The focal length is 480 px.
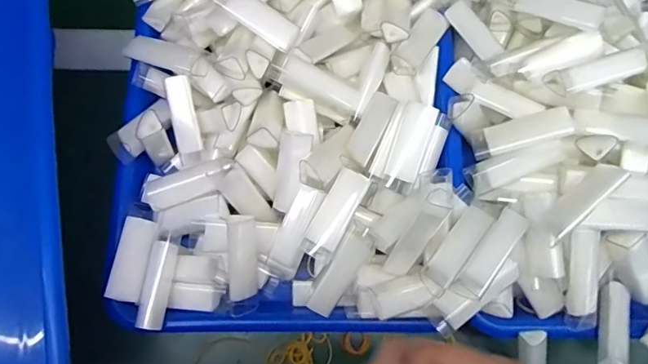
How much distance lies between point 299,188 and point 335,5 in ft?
0.511

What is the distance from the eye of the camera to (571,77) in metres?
0.317

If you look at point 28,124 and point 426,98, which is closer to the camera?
point 28,124

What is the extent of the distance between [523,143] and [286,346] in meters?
0.217

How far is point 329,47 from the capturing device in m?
0.359

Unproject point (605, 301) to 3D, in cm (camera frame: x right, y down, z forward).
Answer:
(18.6, 7.9, 32.5)

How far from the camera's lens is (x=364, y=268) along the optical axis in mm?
321

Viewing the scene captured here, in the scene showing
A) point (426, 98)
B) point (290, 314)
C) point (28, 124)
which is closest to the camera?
point (28, 124)

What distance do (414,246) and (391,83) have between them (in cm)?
12.9

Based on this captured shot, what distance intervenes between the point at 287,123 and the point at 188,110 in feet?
0.233

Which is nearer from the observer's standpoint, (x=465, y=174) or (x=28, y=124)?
(x=28, y=124)

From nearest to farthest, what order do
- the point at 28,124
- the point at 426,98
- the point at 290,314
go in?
1. the point at 28,124
2. the point at 290,314
3. the point at 426,98

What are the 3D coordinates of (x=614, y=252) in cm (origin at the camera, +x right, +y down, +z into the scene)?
(20.1, 4.9, 33.8)

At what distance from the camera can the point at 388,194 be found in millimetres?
332

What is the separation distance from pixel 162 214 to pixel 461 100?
229mm

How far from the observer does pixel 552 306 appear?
0.322 meters

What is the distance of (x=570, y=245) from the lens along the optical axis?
309mm

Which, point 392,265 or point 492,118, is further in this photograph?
point 492,118

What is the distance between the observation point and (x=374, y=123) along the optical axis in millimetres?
342

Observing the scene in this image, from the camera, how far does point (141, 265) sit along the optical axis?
0.318m

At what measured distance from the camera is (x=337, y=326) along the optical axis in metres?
0.321

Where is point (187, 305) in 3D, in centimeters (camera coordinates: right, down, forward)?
(-9.1, 8.2, 31.9)

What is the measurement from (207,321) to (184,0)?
9.84 inches
